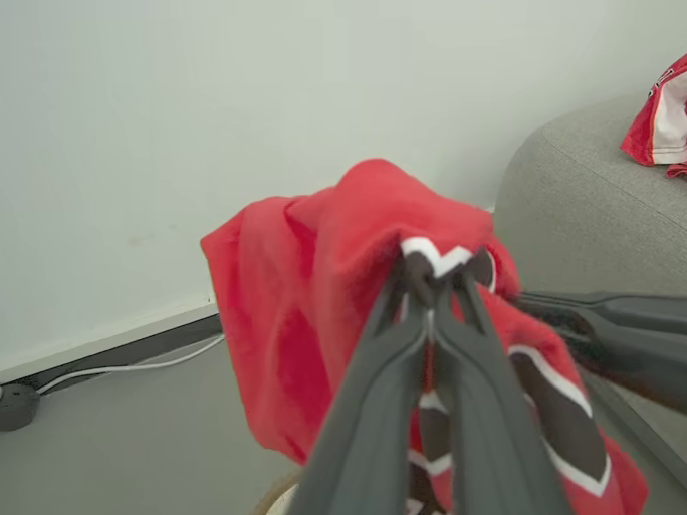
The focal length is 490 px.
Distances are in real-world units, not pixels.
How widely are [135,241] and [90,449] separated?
252mm

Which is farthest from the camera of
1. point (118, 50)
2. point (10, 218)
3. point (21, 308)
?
point (21, 308)

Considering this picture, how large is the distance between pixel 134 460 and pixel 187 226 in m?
0.281

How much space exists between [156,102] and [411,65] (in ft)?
1.006

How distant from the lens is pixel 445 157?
2.415ft

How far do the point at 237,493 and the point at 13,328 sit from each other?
32.9 centimetres

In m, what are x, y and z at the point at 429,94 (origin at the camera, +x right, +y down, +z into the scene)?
(0.118, -0.223, 0.657)

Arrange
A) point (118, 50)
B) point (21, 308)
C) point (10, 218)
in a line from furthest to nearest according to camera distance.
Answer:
1. point (21, 308)
2. point (10, 218)
3. point (118, 50)

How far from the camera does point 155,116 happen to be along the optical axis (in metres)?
0.543

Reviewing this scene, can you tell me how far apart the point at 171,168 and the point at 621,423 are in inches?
24.37

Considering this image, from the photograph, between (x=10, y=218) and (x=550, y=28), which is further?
(x=550, y=28)

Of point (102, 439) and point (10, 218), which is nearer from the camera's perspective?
point (10, 218)

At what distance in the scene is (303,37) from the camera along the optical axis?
549 mm

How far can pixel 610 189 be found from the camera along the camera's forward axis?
47.3cm

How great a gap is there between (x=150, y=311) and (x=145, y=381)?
0.093m

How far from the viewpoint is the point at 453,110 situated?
0.690 metres

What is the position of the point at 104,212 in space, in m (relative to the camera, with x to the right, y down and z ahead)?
(-0.264, -0.051, 0.586)

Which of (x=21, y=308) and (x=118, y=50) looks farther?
(x=21, y=308)

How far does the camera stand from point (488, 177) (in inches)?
31.28

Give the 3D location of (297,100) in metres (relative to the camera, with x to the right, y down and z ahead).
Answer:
(-0.053, -0.187, 0.594)

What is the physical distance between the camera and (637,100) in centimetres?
56.6

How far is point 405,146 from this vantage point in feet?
2.275

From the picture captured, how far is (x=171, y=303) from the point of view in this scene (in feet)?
2.291
